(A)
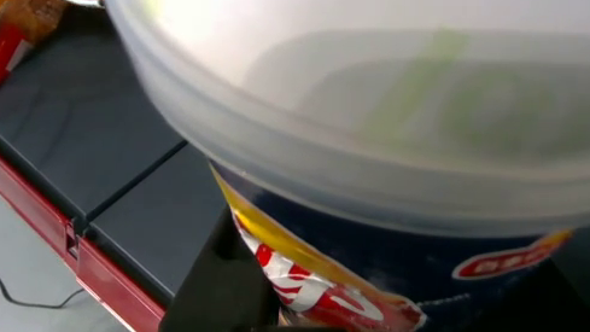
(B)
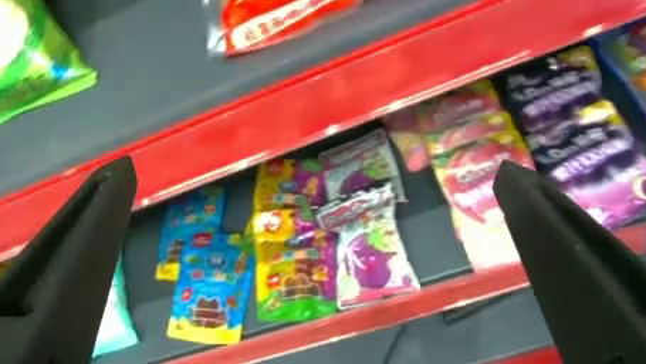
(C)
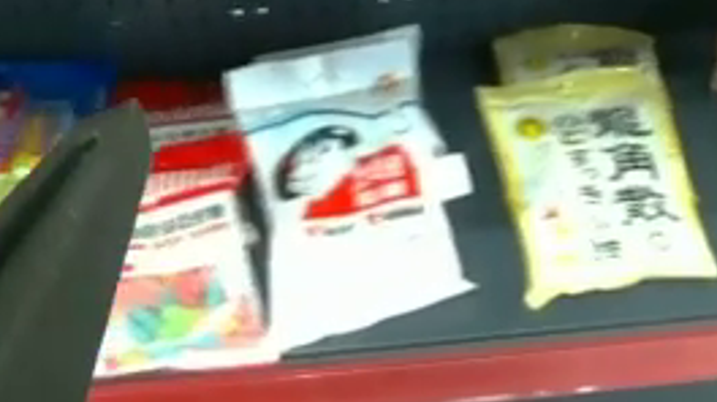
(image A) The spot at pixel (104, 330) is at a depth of 111.2 centimetres.
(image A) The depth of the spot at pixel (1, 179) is 32.5 centimetres.
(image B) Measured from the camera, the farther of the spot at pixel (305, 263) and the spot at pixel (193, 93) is the spot at pixel (305, 263).
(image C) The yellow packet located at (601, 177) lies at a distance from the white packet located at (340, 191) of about 18.8 centimetres.
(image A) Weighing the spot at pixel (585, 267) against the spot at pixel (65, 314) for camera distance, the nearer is the spot at pixel (585, 267).
